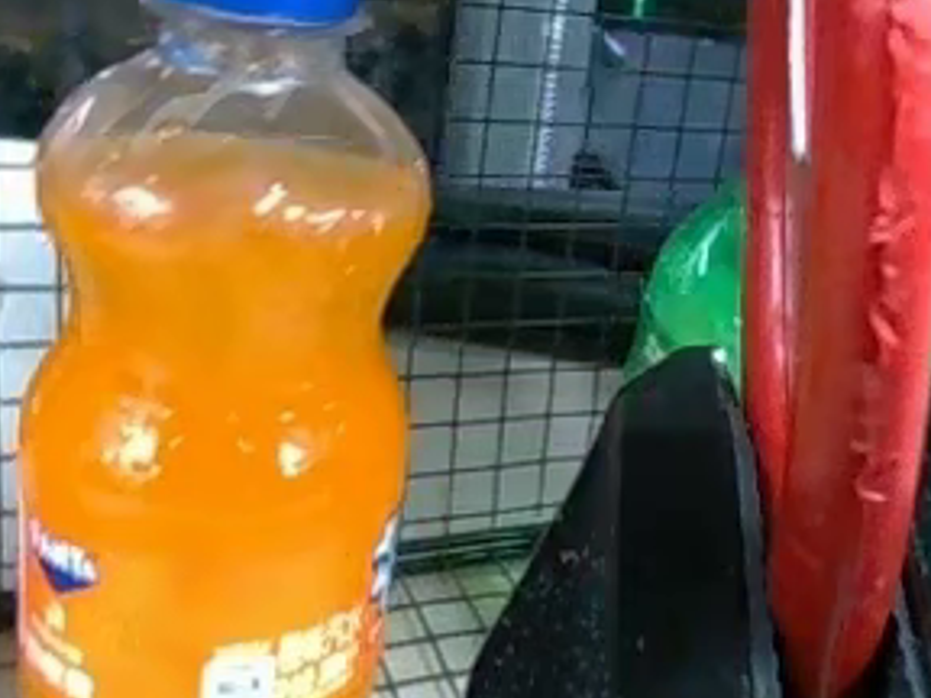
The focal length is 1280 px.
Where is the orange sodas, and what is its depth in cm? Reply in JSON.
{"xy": [221, 363], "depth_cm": 20.7}
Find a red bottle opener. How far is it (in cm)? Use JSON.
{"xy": [845, 137], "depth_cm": 5.7}
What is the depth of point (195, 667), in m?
0.222
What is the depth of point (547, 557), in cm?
7.3
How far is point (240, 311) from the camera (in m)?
0.205
